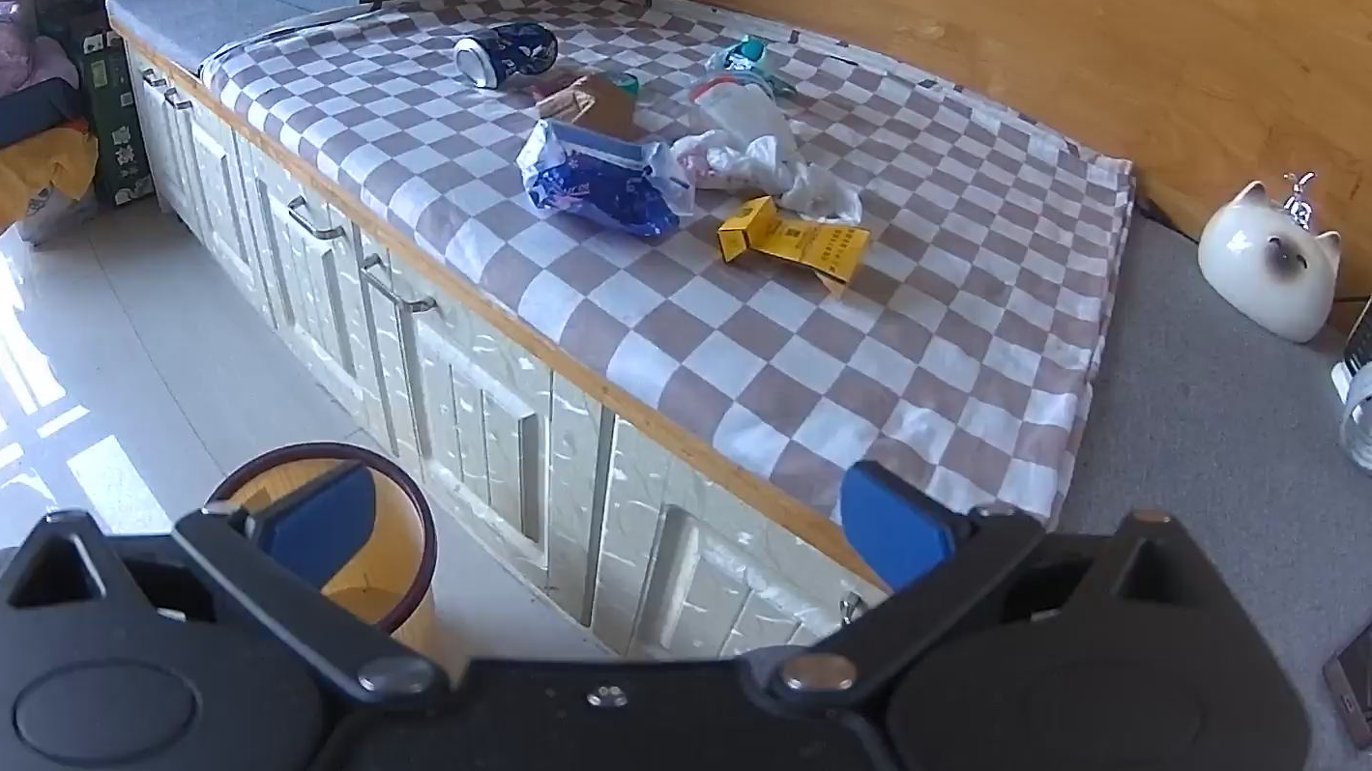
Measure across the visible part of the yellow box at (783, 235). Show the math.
Physical size ≈ 10.3 cm
Opposite edges: (721, 224), (865, 250)
Apparent size = √((865 − 721)² + (250 − 224)²) = 146 px
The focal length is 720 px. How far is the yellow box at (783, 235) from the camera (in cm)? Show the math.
Depth = focal length × physical size ÷ apparent size = 720 × 10.3 ÷ 146 = 50.8 cm
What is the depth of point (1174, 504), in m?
0.346
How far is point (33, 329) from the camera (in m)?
1.129
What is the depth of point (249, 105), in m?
0.699
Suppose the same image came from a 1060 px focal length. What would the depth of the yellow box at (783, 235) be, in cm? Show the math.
Depth = focal length × physical size ÷ apparent size = 1060 × 10.3 ÷ 146 = 74.8 cm
